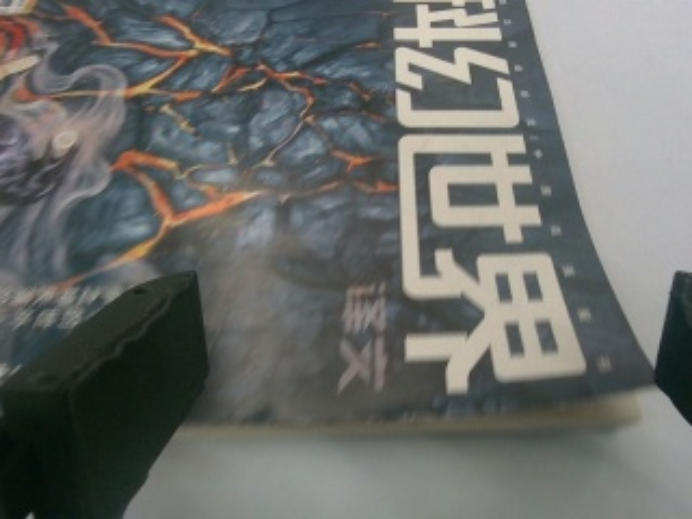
[request] Check which of pixel (459,288) and pixel (65,156) is farther from the camera.
[1] pixel (65,156)
[2] pixel (459,288)
[reply] 1
[request] What is the distance between the camera and pixel (405,293)?
[1] 0.054 metres
[2] 0.108 metres
[reply] 2
[request] i need the depth for pixel (530,375)
[1] 0.050 metres
[2] 0.108 metres
[reply] 2
[request] What depth would a depth sensor at the camera report for pixel (442,204)?
[1] 0.139 metres
[2] 0.260 metres
[reply] 1
[request] Camera-to-pixel (448,169) range?
[1] 0.606 metres
[2] 1.235 metres
[3] 0.297 metres
[4] 0.146 metres
[reply] 4
[request] How far apart, point to point, are pixel (310,96) and pixel (405,293)?
[1] 0.089 metres
[2] 0.182 metres
[reply] 1
[request] Is pixel (310,96) nearer than 0.08 metres to the camera or not?
[1] Yes
[2] No
[reply] 2
